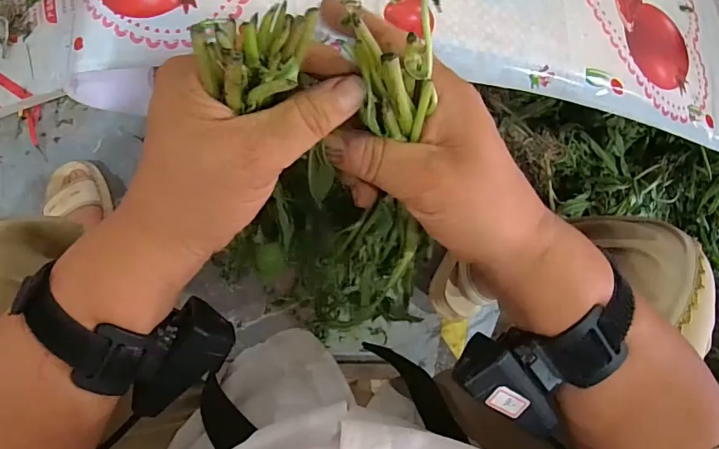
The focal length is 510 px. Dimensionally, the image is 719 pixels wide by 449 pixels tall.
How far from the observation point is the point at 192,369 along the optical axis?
248 mm

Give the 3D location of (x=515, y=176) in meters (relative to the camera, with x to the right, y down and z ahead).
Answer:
(0.071, -0.023, 0.222)

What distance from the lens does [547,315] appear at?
0.233 meters

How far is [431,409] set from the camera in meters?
0.346

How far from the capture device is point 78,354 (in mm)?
195

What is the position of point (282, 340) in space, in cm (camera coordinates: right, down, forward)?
(-6.5, 9.8, 41.9)

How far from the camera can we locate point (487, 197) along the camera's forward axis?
0.212 meters

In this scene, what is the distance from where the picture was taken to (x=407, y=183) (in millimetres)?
212

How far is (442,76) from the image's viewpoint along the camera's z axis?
8.46 inches

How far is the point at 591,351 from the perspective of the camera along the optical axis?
23.0 centimetres

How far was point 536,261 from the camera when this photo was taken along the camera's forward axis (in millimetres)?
223

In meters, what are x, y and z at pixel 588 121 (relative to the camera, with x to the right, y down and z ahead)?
(0.380, -0.180, 0.764)
